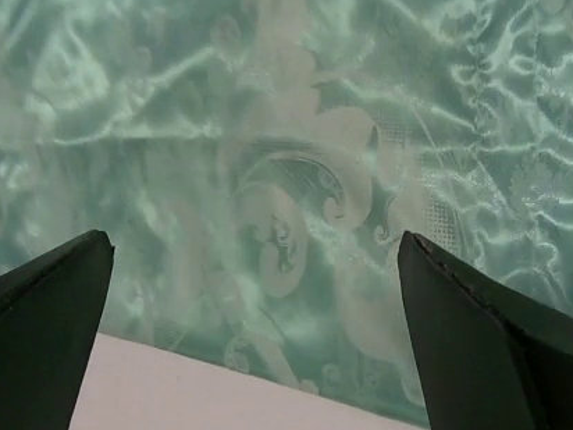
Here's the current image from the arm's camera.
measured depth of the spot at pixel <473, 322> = 0.097 m
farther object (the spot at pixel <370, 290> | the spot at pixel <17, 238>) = The spot at pixel <17, 238>
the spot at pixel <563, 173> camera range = 0.262 m
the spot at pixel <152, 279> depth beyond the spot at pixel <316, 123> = 0.085 m
